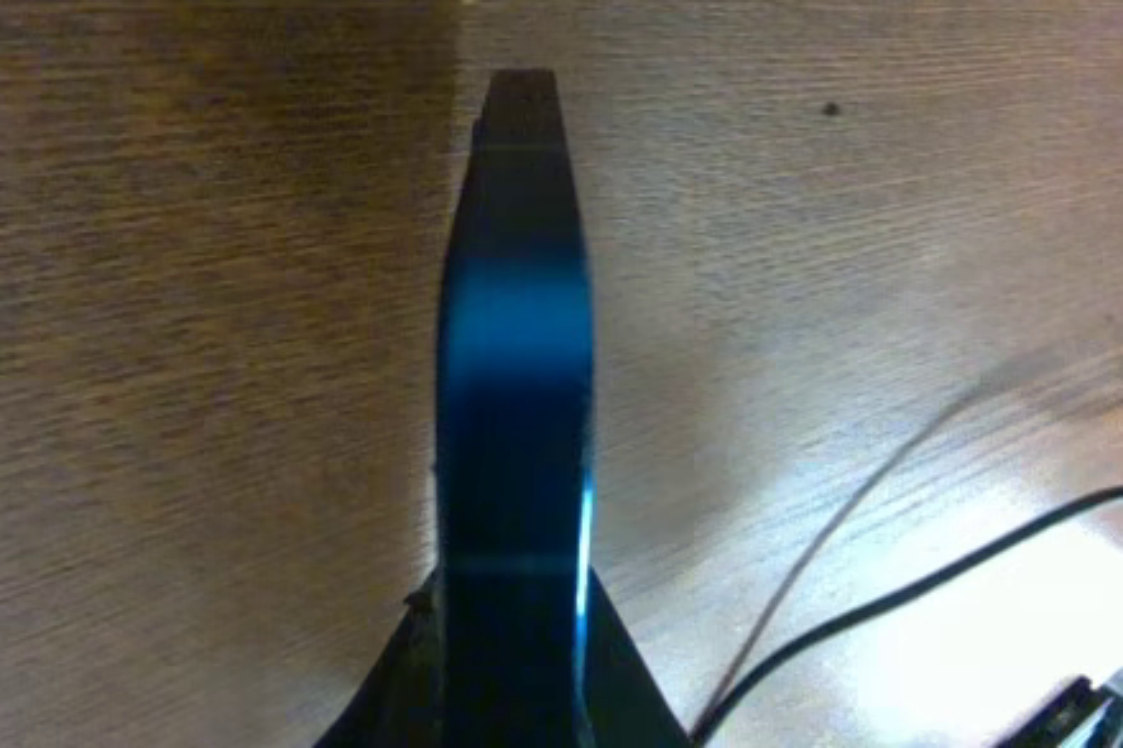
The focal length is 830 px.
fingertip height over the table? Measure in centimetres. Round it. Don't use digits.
Four centimetres

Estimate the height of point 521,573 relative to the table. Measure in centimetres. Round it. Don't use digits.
Seven centimetres

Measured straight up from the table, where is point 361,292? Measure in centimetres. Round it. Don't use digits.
Zero centimetres

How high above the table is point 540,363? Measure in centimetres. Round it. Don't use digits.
Six centimetres

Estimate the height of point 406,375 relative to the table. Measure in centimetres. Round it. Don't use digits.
Zero centimetres

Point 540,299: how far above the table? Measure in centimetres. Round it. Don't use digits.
Six centimetres

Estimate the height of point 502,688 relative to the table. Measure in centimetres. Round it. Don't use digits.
Seven centimetres

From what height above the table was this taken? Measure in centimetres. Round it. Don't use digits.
Ten centimetres

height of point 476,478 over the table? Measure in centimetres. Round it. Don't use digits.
Six centimetres

